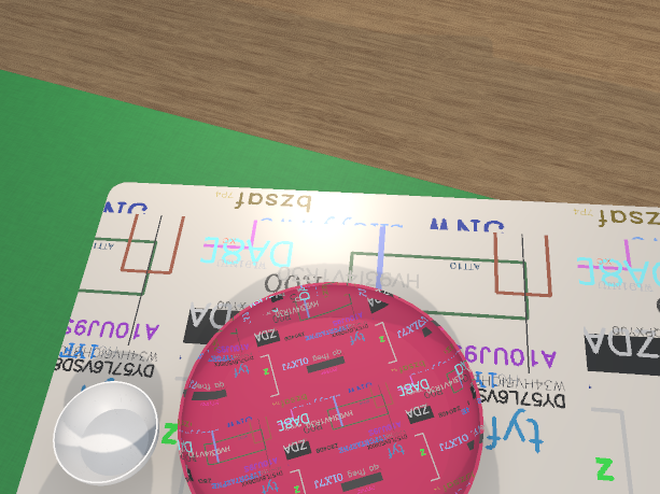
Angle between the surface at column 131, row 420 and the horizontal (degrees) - 0°
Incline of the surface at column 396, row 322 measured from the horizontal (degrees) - 32°
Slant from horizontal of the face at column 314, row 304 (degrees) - 35°
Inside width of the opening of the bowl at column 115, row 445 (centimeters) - 7.8 cm
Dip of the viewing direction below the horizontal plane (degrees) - 57°
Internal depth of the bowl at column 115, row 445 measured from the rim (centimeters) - 2.5 cm
